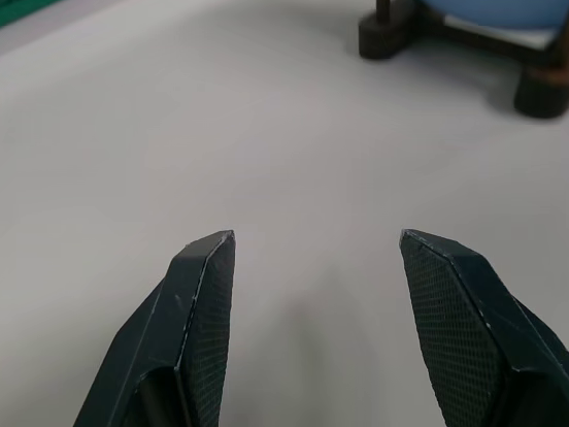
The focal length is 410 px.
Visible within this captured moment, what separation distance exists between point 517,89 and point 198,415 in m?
0.192

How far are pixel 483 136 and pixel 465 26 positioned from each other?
0.089 meters

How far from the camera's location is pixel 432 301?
0.273ft

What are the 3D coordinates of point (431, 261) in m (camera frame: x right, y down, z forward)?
(0.030, 0.010, 0.084)

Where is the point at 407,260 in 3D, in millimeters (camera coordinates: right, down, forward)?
(30, 12, 100)

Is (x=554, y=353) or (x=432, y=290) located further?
(x=432, y=290)

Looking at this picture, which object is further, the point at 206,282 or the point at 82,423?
the point at 206,282

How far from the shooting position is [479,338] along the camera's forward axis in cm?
6.4

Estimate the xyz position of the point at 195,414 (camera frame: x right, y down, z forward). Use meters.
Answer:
(-0.014, 0.031, 0.063)

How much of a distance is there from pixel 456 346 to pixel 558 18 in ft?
0.566

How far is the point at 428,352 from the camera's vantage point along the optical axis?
8.5 centimetres

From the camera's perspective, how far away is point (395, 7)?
8.99 inches

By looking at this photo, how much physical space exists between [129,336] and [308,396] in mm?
57

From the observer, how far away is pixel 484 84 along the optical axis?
0.196m

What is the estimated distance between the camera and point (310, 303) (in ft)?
0.399

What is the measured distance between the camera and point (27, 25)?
343 millimetres

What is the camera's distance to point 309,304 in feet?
0.398

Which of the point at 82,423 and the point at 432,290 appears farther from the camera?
the point at 432,290

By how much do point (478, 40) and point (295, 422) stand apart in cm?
20.4

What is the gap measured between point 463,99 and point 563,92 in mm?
40

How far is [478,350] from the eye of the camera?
0.213ft
